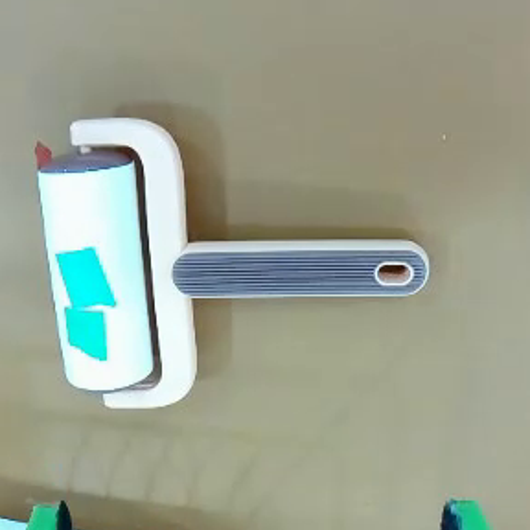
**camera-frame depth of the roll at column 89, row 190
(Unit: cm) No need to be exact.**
26 centimeters.

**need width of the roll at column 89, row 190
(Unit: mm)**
42 millimeters.

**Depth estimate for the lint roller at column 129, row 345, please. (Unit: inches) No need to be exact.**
12 inches.

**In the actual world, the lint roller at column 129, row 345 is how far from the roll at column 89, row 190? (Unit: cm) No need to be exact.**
7 centimeters.

